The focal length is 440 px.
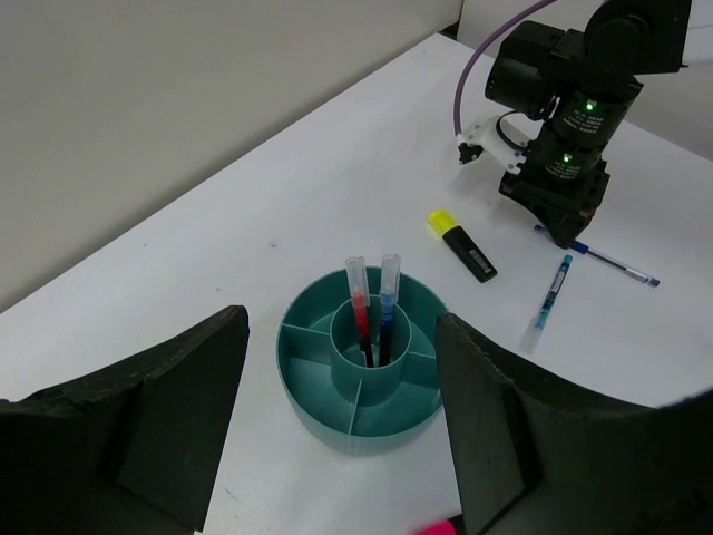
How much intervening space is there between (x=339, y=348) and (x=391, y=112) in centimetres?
41.5

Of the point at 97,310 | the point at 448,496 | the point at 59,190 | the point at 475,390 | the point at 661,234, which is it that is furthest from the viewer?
the point at 661,234

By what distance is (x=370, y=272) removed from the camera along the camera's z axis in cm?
39.2

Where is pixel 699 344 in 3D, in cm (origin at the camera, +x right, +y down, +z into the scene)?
(36.5, 7.8, 46.0)

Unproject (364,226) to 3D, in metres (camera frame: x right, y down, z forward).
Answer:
(0.010, -0.055, 0.538)

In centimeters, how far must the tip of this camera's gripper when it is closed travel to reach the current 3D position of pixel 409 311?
28.3

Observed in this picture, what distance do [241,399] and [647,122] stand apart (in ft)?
2.423

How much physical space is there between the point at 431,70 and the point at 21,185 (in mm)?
597

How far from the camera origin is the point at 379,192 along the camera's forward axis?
57.0cm

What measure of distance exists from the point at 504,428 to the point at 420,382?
1.070ft

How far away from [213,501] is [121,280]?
0.858 ft

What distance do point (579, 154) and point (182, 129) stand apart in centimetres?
42.9

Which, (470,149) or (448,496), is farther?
(470,149)

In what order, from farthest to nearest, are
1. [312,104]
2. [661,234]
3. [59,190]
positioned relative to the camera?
[312,104] > [661,234] > [59,190]

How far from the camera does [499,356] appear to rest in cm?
10.2

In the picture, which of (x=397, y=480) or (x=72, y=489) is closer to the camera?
(x=72, y=489)

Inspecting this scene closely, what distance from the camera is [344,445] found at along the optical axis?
34.9cm

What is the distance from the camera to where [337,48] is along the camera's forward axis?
0.623 metres

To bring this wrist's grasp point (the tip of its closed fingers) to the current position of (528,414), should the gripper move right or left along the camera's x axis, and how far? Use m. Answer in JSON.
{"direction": "right", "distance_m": 0.033}

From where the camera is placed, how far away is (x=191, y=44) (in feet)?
1.476

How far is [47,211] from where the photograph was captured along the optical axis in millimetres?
440

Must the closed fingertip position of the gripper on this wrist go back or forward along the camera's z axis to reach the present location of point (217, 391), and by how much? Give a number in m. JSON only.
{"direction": "back", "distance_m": 0.028}

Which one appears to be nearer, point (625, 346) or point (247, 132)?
point (625, 346)

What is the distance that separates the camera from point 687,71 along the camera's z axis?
2.042ft

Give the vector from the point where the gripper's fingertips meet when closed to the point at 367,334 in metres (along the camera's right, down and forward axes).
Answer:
(0.015, 0.035, 0.211)

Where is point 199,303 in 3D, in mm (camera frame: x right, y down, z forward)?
(-170, 35, 474)

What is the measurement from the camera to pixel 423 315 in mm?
413
